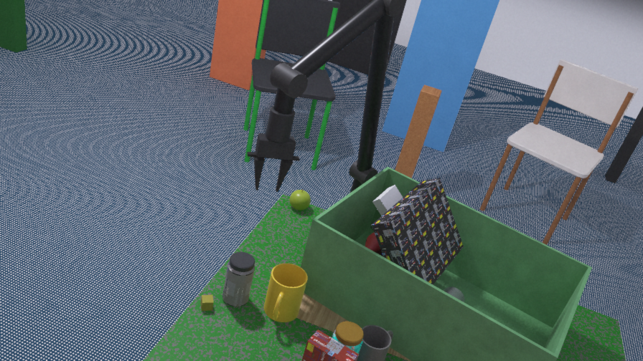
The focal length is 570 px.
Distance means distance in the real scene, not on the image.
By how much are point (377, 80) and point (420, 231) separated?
0.397 metres

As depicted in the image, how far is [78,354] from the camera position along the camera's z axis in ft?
6.218

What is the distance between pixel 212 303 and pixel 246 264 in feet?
0.407

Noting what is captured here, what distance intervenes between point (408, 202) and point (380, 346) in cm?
36.0

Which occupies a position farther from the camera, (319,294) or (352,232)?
(352,232)

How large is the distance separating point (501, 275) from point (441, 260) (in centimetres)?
21.8

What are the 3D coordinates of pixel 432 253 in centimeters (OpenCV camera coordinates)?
(28.2, 18.5, 145.9)

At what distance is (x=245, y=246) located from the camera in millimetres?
1580

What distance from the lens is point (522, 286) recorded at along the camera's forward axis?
1.564 meters

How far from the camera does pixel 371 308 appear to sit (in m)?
1.362

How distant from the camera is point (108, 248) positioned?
235.4 centimetres

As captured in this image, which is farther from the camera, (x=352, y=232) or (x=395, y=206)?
(x=352, y=232)

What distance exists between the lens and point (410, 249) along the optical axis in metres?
1.380

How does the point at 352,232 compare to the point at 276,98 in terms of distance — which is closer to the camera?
the point at 276,98

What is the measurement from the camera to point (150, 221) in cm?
256.1

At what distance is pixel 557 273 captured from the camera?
4.912ft

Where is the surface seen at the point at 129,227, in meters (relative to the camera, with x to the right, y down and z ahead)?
(-0.835, 0.204, 2.498)
